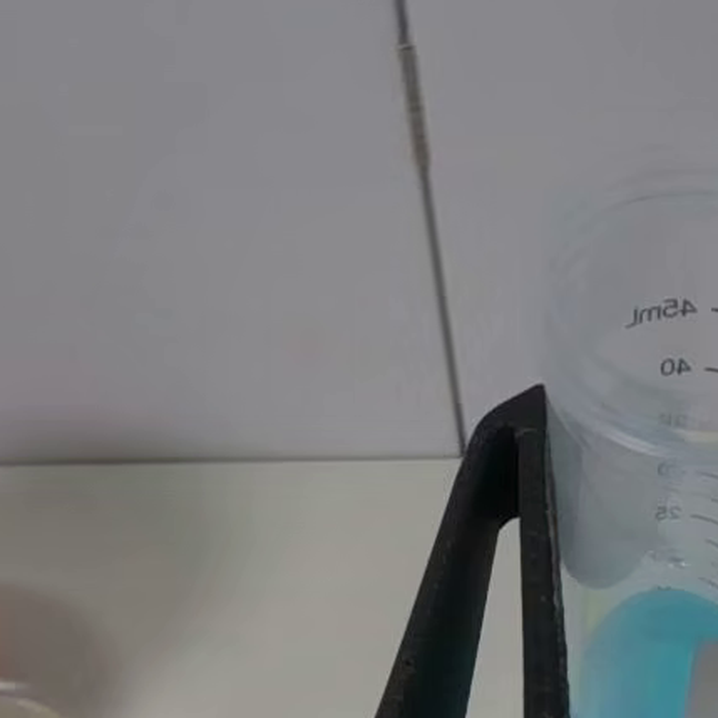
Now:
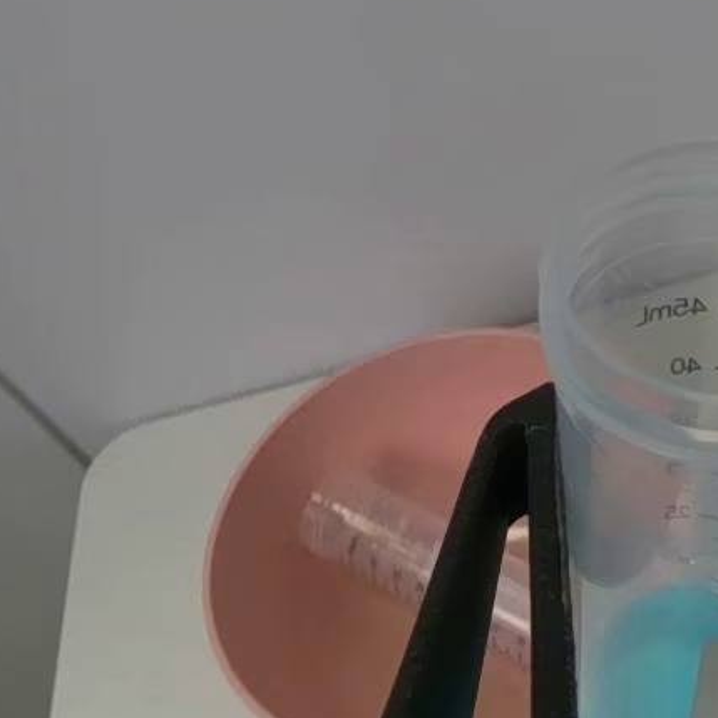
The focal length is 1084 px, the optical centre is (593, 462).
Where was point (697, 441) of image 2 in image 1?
moved
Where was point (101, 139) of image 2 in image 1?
out of view
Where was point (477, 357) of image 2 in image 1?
out of view
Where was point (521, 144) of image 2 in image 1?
[8, 313]
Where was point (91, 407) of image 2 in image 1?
out of view
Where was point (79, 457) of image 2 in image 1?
out of view
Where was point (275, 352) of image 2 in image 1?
out of view
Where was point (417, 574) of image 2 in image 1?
out of view
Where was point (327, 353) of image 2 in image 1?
out of view
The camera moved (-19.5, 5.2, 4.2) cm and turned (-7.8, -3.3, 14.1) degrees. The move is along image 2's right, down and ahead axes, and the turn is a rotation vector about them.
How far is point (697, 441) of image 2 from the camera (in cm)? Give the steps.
Match in image 1: it moved, so can't triangulate
Depth ≈ 9.9 cm
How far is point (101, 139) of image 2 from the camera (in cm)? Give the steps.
Match in image 1: out of view, so can't triangulate
Depth ≈ 35.3 cm
